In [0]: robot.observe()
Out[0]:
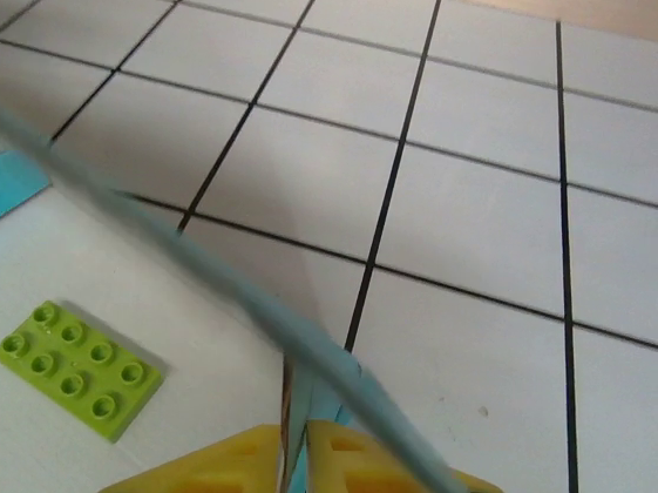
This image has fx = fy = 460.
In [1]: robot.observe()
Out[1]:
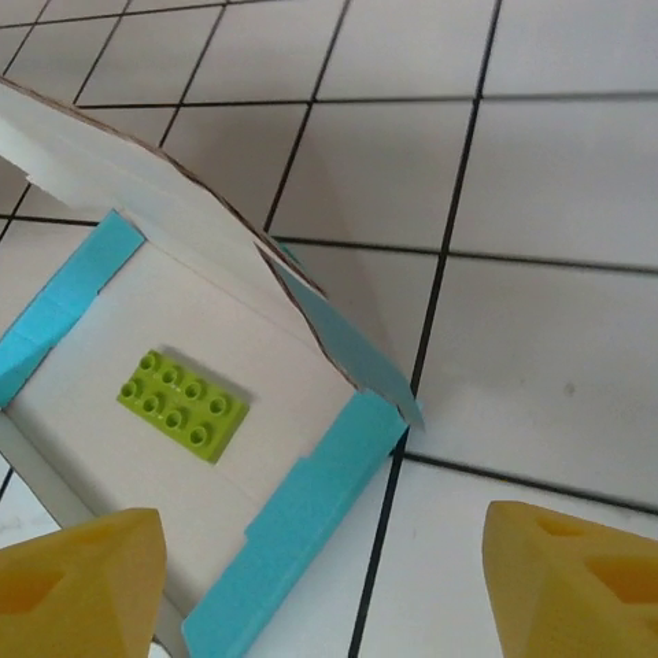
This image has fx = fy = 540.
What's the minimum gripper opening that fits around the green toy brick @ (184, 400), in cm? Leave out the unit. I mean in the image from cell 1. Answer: 3
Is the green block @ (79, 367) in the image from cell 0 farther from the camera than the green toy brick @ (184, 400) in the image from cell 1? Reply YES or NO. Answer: NO.
